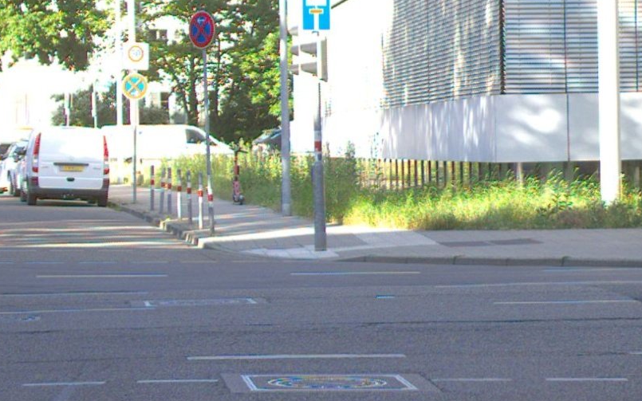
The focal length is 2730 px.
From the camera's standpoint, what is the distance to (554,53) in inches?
1850

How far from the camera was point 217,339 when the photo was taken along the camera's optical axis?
788 inches

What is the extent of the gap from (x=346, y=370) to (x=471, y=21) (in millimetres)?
36233

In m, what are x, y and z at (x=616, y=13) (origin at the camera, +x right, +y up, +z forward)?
(5.10, 3.21, 47.04)

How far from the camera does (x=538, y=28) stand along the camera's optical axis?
46989 mm

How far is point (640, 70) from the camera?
141ft

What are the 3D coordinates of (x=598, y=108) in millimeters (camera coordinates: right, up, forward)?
(4778, 1578, 46929)

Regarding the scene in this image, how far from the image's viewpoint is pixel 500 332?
20.7 metres

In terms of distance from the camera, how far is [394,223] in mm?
42363

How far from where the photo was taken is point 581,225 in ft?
132

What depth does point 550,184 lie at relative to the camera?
136 feet

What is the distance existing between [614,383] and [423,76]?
4591 centimetres

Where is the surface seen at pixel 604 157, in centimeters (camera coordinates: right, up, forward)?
(489, 73, 4694)

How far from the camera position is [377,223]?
4332 cm

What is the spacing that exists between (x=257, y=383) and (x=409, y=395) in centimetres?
112
